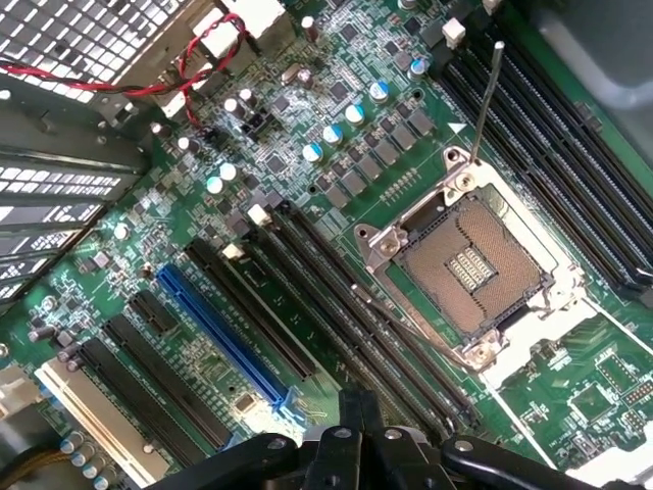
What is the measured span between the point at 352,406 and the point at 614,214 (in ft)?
0.500

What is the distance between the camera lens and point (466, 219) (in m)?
0.192

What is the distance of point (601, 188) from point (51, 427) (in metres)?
0.315

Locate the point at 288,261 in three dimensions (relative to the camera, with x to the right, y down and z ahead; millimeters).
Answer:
(-19, 6, 200)

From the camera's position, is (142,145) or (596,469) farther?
(142,145)

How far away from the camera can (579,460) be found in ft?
0.667

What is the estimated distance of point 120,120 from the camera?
177 millimetres

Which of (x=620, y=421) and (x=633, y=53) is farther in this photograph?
(x=620, y=421)

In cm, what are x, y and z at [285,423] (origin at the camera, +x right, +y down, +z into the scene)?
(-2.2, 9.3, 21.4)

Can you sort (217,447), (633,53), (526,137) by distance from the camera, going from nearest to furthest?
(633,53) → (526,137) → (217,447)

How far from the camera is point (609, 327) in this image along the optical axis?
0.195 m

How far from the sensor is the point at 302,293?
0.202 m

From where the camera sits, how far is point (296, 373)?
201mm

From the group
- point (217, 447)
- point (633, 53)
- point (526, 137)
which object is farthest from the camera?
point (217, 447)

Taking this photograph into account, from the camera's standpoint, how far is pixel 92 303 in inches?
8.48

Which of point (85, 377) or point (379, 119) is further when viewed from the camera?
point (85, 377)

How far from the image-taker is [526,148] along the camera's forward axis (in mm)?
185

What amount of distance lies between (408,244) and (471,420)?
0.307 feet

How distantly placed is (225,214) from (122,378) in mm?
104

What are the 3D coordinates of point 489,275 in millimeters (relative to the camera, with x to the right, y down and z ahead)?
(80, 12, 196)

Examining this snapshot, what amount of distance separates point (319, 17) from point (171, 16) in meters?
0.068

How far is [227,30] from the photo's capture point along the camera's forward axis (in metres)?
0.165

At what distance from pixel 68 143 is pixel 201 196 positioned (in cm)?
6.3
